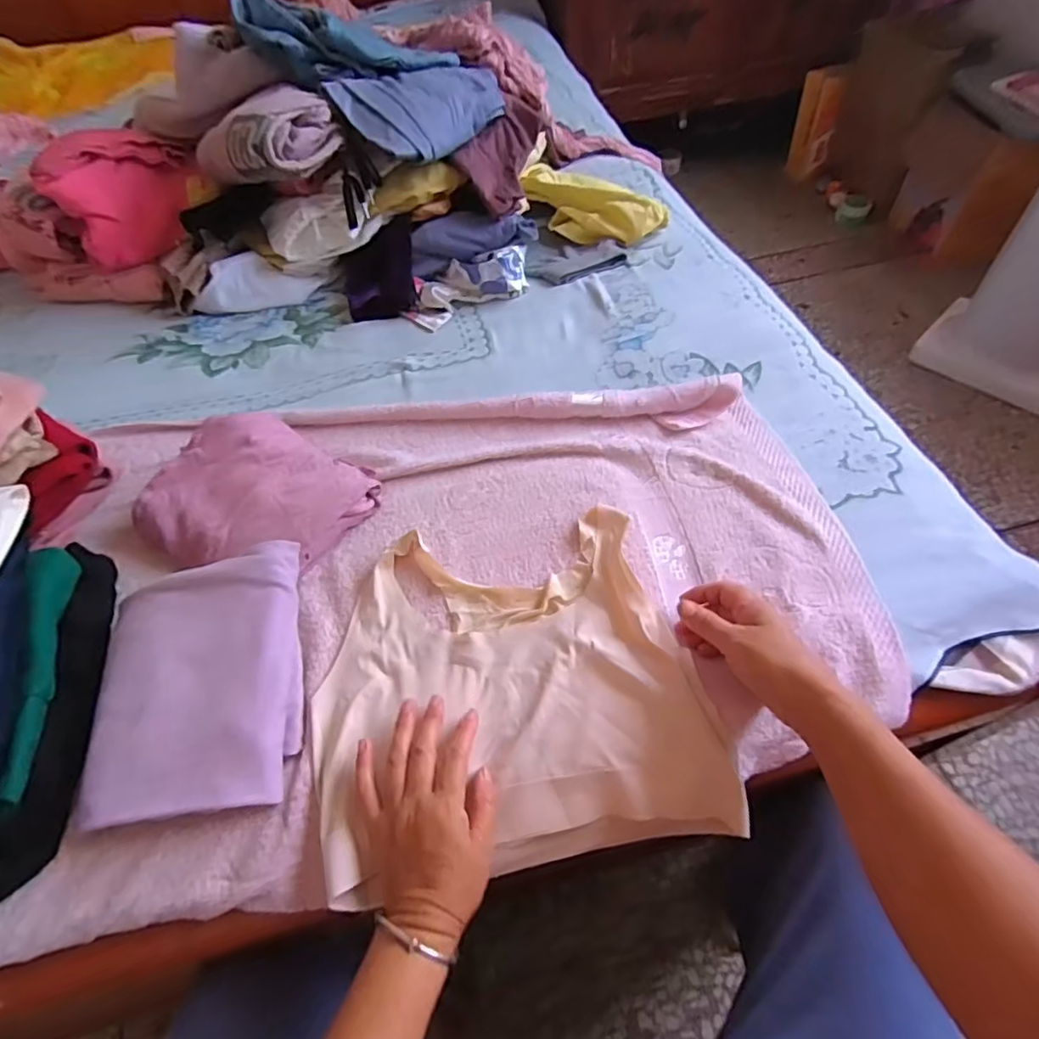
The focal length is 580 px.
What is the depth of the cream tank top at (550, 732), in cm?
49.4
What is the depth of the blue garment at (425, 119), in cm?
87.0
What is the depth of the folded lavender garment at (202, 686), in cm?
48.5
